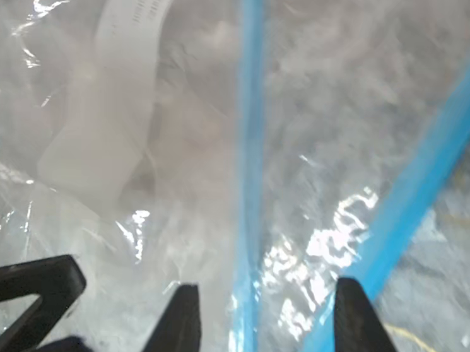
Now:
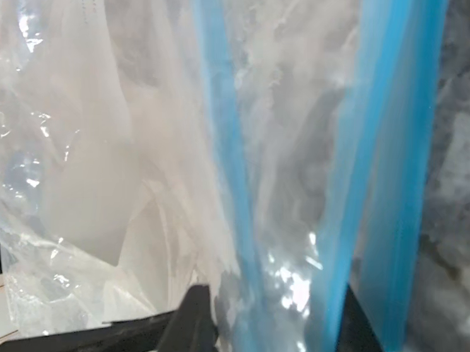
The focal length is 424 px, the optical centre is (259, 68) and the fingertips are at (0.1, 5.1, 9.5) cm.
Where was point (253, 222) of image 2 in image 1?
[262, 187]
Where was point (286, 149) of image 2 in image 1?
[306, 132]
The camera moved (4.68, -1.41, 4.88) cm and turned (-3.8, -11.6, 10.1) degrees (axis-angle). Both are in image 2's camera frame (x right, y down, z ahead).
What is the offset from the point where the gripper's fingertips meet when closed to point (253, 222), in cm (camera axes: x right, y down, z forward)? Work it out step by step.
In image 1: (262, 187)
Lens distortion: small
Corrected for the turn = (262, 187) rotated by (3.8, 11.6, -10.1) degrees = (367, 150)
Parallax in x = 367 - 253 = 114 px
Pixels from centre = 367 - 259 = 108 px
Depth = (focal length * move right - pixels from centre * move ahead) / parallax = (424 * 4.68 - 108 * 4.88) / 114 = (1984.32 - 527.04) / 114 = 1457.28 / 114 = 12.8 cm
Right of the camera ≈ -0.2 cm
Down from the camera ≈ 4.3 cm
From the fingertips = (right, down, depth) - fingertips = (-0.2, 4.3, 12.8) - (0.1, 5.1, 9.5) = (-0.3, -0.8, 3.3) cm
Between the fingers? no
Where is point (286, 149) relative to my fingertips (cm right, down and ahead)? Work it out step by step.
In image 1: (306, 132)
Lens distortion: small
Corrected for the turn = (306, 132) rotated by (3.8, 11.6, -10.1) degrees = (404, 89)
Parallax in x = 404 - 286 = 118 px
Pixels from centre = 404 - 259 = 145 px
Depth = (focal length * move right - pixels from centre * move ahead) / parallax = (424 * 4.68 - 145 * 4.88) / 118 = (1984.32 - 707.6) / 118 = 1276.72 / 118 = 10.8 cm
Right of the camera ≈ 0.7 cm
Down from the camera ≈ 1.9 cm
From the fingertips = (right, down, depth) - fingertips = (0.7, 1.9, 10.8) - (0.1, 5.1, 9.5) = (0.6, -3.2, 1.3) cm
Between the fingers? no
